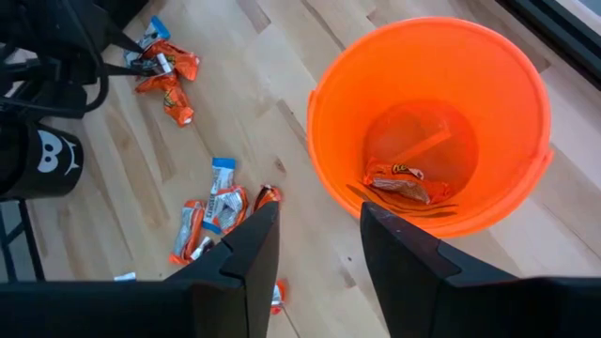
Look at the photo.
Kindly provide the distance between pixel (350, 84) and pixel (366, 162). Give it in centimetres.
Answer:
Around 9.8 cm.
Quick one: depth of pixel (94, 31)? Give it in centimetres.
Answer:
Around 31.3 cm.
Camera distance of pixel (425, 167)? Give it in centimetres.
Answer:
Around 29.6 cm.
Say the depth of pixel (366, 162). Give it in centimetres.
Answer:
Around 31.6 cm.
Compute the depth of pixel (557, 126) in camera coordinates. Give it in centimetres.
Answer:
Around 26.2 cm.
Depth reading at pixel (311, 295)? Give it in centimetres.
Answer:
Around 32.5 cm.
How far would I have to move to get from pixel (425, 167) to pixel (557, 126) in a straight line? Give it in centimetres.
Answer:
Around 11.2 cm.
